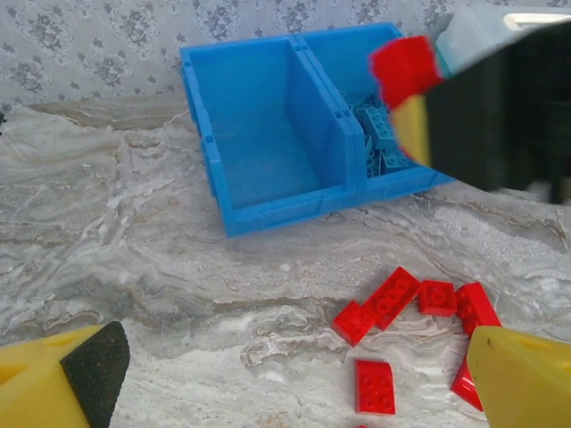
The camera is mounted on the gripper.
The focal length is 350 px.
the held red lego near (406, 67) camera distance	186 millimetres
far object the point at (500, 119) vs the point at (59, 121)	the point at (59, 121)
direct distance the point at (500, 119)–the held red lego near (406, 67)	64 millimetres
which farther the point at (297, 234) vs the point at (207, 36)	the point at (207, 36)
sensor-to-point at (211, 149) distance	344 millimetres
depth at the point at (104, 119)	521 millimetres
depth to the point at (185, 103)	551 millimetres
